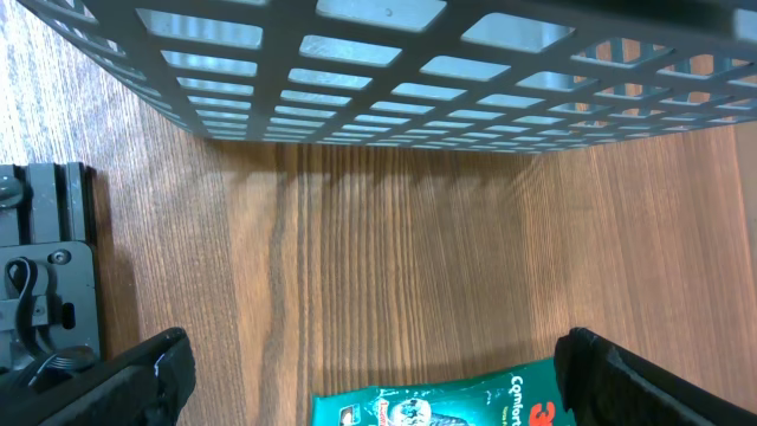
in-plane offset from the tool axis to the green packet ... 4.7 inches to the right, 9.0 inches down
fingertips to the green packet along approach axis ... 6.5 inches
